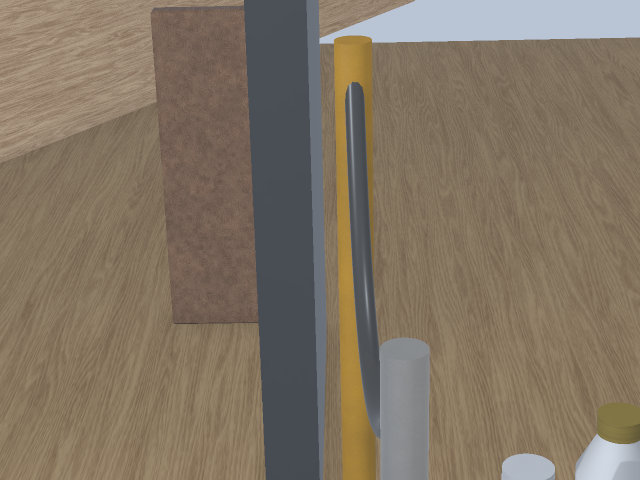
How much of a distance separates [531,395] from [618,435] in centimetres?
172.2

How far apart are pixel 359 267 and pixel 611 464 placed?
0.286 meters

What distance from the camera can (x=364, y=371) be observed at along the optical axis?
594 millimetres

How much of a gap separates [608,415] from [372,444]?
0.188 m

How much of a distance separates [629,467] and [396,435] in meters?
0.437

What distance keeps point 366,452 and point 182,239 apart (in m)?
2.073

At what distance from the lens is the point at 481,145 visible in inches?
154.60

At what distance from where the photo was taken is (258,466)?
2313 mm

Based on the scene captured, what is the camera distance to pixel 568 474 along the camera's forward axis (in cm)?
226.6

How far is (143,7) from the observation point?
14.064 feet

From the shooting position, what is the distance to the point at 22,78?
3.891 m

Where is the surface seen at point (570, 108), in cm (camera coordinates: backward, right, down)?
(-425.4, 80.9, -42.5)

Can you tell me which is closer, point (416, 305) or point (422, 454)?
point (422, 454)

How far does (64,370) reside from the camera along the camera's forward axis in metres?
2.664

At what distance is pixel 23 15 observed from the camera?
12.618ft

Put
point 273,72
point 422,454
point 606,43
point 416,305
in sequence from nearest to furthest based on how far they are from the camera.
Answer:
point 422,454, point 273,72, point 416,305, point 606,43

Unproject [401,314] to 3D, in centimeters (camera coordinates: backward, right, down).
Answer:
(-286.8, 17.7, 16.2)

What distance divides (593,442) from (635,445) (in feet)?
0.090

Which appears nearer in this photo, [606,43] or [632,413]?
[632,413]

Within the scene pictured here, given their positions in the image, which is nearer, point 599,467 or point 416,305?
point 599,467

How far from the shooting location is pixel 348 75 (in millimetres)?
643

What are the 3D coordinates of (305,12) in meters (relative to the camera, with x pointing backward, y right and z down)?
(-1.771, -0.019, -0.306)

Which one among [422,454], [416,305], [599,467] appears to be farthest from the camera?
[416,305]
